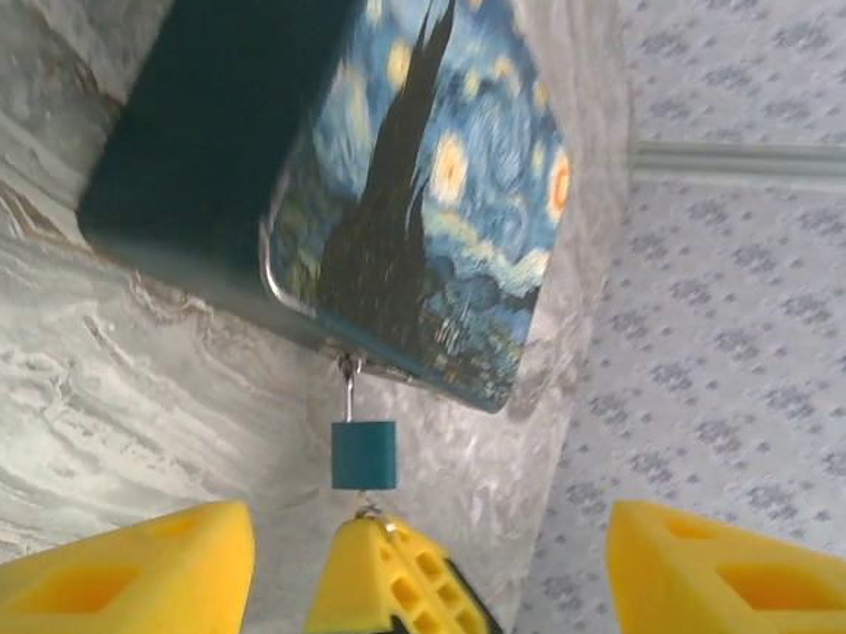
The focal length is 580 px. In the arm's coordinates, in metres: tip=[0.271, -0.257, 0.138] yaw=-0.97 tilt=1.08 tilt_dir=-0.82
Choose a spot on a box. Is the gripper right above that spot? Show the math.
Box: at (335, 161)
Where the gripper would land: (16, 380)
Offset right in the picture ≈ 0.043 m
Offset up in the picture ≈ 0.055 m
Picture right, in the arm's axes = (cos(yaw), sin(yaw)) = (cos(-0.97), sin(-0.97)) = (0.565, -0.825)
Picture up, in the arm's axes = (-sin(yaw), cos(yaw)) = (0.825, 0.565)
Move = offset right · picture right + offset up · picture up = 0.043 · (0.565, -0.825) + 0.055 · (0.825, 0.565) = (0.070, -0.004) m
New position = tip + move = (0.271, -0.257) + (0.070, -0.004) = (0.341, -0.261) m
Length of the move = √(0.070² + (-0.004)²) = 0.070 m
Lined up (within 0.02 m)? 0.070 ≥ 0.02, so no
